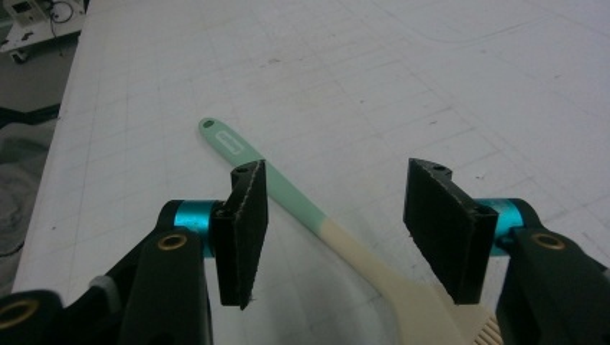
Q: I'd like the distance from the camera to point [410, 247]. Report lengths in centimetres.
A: 13.2cm
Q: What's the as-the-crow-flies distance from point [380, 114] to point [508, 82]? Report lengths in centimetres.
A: 8.4cm
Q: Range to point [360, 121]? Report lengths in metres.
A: 0.185m
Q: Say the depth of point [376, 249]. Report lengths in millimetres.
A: 133mm
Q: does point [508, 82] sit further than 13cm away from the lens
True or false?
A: true
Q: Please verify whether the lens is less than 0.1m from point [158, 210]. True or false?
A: false
